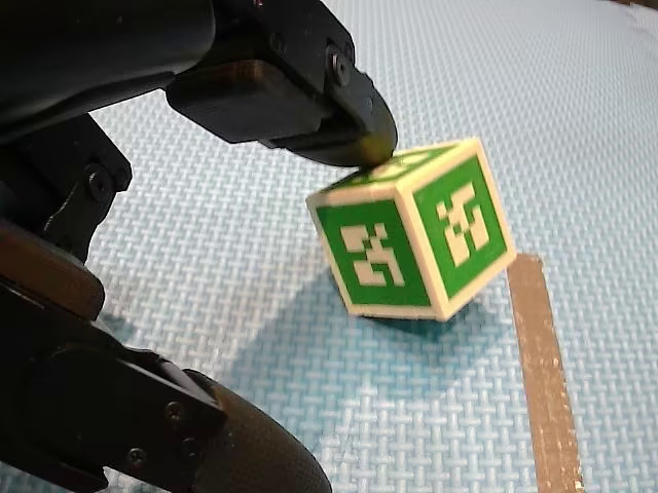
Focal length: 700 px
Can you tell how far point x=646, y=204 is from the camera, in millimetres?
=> 227
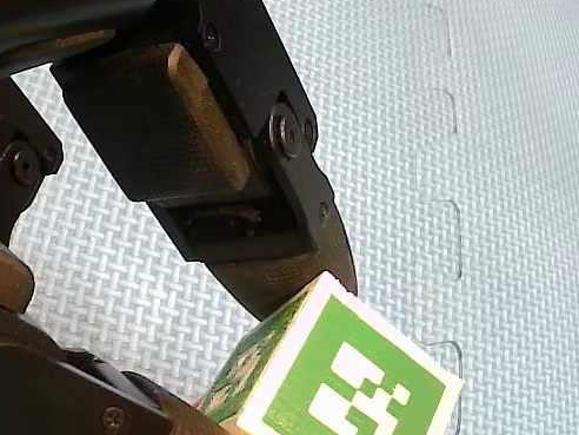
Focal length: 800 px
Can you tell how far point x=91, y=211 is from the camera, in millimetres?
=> 257
